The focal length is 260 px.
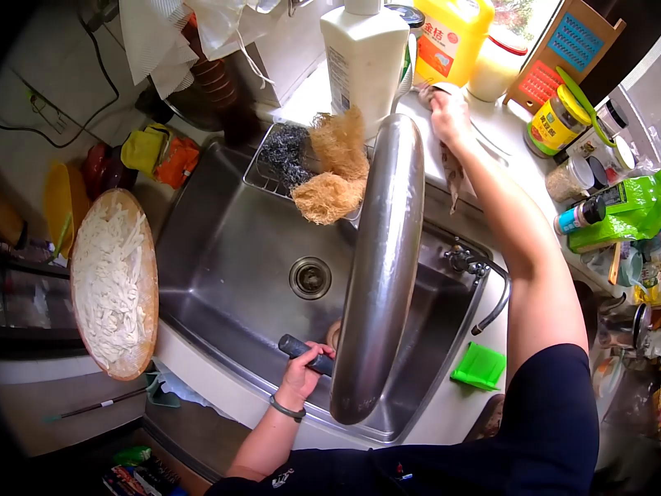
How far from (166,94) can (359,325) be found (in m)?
0.371

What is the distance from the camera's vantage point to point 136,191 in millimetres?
498

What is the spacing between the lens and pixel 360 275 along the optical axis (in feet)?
0.288

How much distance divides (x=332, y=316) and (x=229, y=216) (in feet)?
1.350

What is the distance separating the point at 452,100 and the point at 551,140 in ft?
0.672

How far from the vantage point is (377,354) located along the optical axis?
0.090 metres

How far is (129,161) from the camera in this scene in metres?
0.474

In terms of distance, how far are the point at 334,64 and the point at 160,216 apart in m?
0.498

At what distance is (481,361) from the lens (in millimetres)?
370

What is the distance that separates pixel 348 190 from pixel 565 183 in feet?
1.243

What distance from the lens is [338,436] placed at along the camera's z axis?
1.295 ft

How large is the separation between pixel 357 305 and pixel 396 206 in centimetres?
3.9

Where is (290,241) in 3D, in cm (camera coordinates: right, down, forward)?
(-11.0, -1.8, 68.6)

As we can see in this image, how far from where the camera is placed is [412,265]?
8.9 centimetres

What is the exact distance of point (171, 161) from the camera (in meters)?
0.467

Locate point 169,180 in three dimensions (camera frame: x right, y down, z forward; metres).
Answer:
(-0.367, -0.146, 0.478)

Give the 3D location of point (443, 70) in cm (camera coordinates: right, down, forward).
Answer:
(19.5, -31.4, 33.6)

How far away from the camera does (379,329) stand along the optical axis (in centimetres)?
8.8
